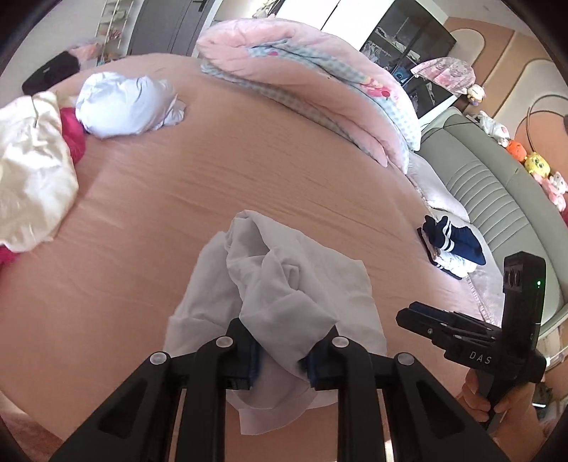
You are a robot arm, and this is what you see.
Give an estimate of the distance between the folded pink quilt near column 305, row 82 and the spot at pixel column 360, row 202. In centimeters, please. Roughly is fine.
The 3D distance between the folded pink quilt near column 305, row 82 and the spot at pixel column 360, row 202 comes to 45 centimeters.
What depth does the camera see the spot at pixel column 417, row 299 at (centimeters)? Roughly is fine.
In this image, the depth of the spot at pixel column 417, row 299 is roughly 33 centimeters.
Which one is closer to the lens, the bed near column 284, row 171 or the folded pink quilt near column 305, row 82, in this image?
Between the bed near column 284, row 171 and the folded pink quilt near column 305, row 82, the lens is nearest to the bed.
Give the range difference of the spot at pixel column 183, row 195 relative to the spot at pixel column 139, row 227. In centimeters, please. Roughly is fine.
Along the viewing axis, the spot at pixel column 183, row 195 lies beyond the spot at pixel column 139, row 227 by 5 centimeters.
How far off is the spot at pixel column 188, row 175 from whoever took this picture (centimeters)? Roughly is fine.
The spot at pixel column 188, row 175 has a depth from the camera of 27 centimeters.
